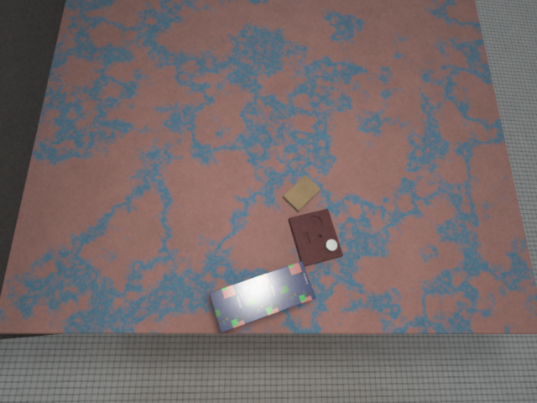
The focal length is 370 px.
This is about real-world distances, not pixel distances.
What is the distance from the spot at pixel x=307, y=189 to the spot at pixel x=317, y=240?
10 centimetres.
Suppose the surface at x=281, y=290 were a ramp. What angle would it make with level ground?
0°.
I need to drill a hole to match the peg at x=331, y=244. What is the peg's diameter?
2 centimetres.
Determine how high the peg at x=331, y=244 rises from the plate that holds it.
2 centimetres.
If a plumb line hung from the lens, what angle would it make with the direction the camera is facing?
19°.
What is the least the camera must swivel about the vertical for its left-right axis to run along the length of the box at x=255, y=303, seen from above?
19°.
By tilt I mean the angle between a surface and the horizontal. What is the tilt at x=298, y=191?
0°.
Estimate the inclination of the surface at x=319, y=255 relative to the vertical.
90°.
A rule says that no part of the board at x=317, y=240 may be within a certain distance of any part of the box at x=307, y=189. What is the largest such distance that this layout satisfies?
1 centimetre.
